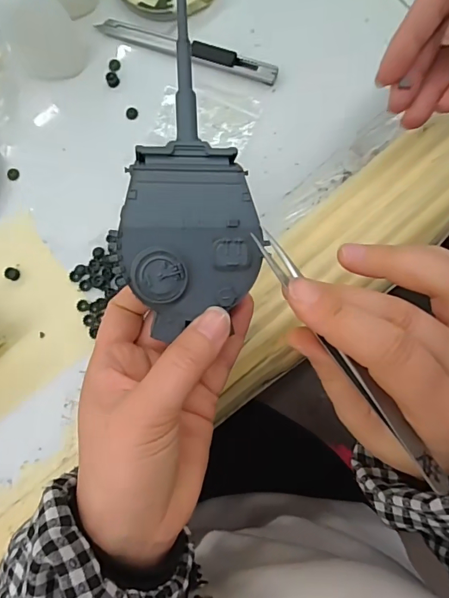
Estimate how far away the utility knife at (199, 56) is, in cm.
29.7
